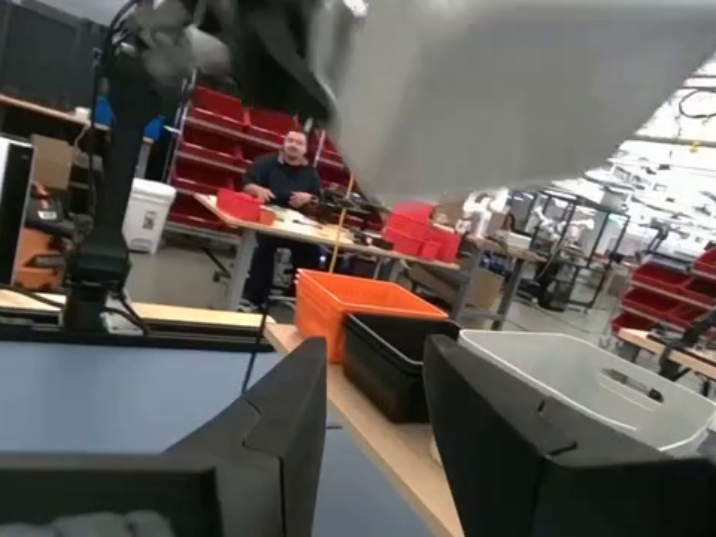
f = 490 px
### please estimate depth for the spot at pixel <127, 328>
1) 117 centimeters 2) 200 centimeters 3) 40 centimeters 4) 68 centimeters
4

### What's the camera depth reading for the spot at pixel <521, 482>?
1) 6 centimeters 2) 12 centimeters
1

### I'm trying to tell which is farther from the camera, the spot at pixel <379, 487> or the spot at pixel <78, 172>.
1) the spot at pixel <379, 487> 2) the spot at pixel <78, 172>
2

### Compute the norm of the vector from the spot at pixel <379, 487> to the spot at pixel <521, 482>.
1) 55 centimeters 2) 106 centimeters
1

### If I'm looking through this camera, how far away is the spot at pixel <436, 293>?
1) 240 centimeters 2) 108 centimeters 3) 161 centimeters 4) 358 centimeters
4

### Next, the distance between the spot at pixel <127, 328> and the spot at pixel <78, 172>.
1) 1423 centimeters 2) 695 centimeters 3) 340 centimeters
3

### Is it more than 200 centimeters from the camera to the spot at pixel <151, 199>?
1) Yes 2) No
1

